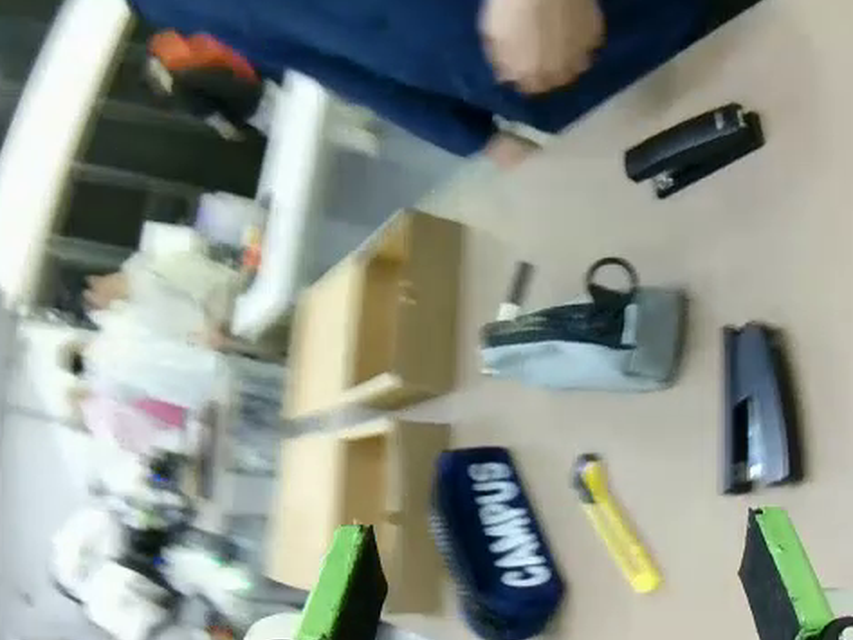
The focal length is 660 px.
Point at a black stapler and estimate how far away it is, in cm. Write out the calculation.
Position in the image: (763, 446)
Edges: (762, 325), (762, 484)
Apparent size = 484 − 325 = 159 px
Actual size ≈ 11.2 cm
Distance = focal length × actual size / apparent size = 660 × 11.2 / 159 = 46.5 cm
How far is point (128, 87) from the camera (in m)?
4.953
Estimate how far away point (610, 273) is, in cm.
62.4
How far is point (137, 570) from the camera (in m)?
0.975
